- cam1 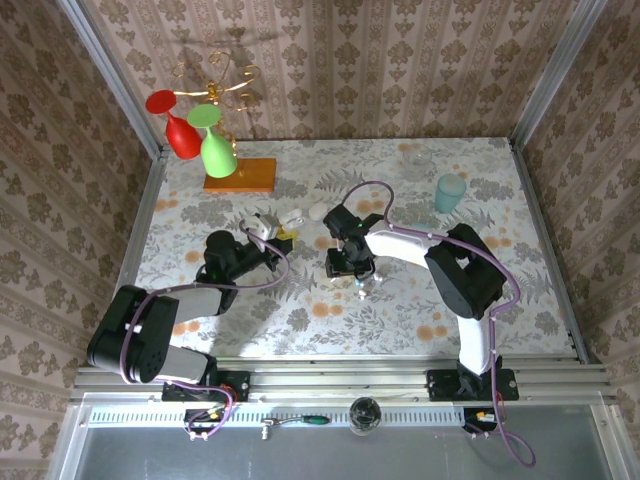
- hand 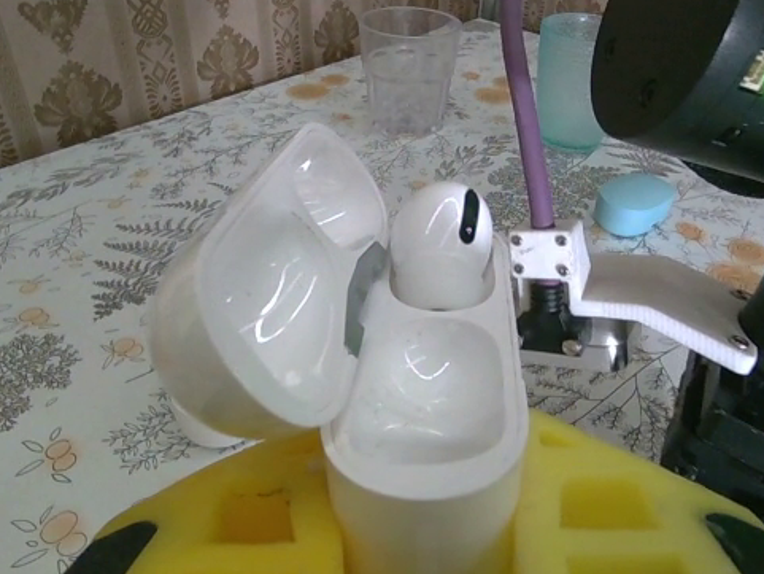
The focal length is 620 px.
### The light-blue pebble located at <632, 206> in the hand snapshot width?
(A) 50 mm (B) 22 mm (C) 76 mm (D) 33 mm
(A) 50 mm

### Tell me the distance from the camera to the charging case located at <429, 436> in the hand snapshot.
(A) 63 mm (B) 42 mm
(A) 63 mm

